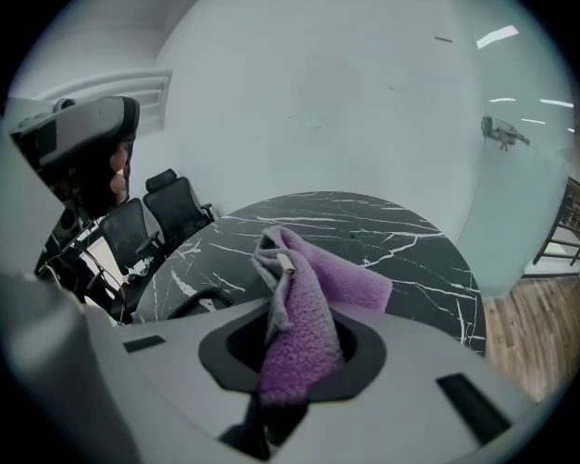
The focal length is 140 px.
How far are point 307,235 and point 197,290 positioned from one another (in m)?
0.278

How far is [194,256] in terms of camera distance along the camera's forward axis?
14.28 inches

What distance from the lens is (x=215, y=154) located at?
953 mm

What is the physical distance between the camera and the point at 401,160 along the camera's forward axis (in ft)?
1.584

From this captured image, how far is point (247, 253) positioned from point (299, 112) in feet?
2.328

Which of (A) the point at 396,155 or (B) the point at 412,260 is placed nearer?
(B) the point at 412,260

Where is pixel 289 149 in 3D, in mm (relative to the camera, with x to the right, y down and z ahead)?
(-6, -455, 700)

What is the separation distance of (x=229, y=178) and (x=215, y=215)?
50.9cm

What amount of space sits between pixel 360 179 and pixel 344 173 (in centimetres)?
8.5

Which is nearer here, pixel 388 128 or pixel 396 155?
pixel 388 128

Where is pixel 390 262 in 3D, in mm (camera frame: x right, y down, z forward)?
(182, 55, 218)

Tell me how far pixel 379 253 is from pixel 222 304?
30.4cm

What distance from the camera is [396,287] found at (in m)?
0.176

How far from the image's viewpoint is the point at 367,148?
531 millimetres

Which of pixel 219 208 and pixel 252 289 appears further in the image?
pixel 219 208

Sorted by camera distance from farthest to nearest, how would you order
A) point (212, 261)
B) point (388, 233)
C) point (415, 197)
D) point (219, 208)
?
1. point (219, 208)
2. point (415, 197)
3. point (212, 261)
4. point (388, 233)

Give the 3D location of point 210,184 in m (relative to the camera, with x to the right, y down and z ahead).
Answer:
(-0.732, -0.435, 1.151)

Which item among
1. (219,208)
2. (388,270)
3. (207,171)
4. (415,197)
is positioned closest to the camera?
(388,270)

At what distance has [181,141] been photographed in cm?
106.1

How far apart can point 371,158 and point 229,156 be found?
3.003ft

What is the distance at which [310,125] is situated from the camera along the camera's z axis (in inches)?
23.02

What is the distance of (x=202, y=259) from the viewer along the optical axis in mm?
343

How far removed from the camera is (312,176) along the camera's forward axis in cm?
72.4
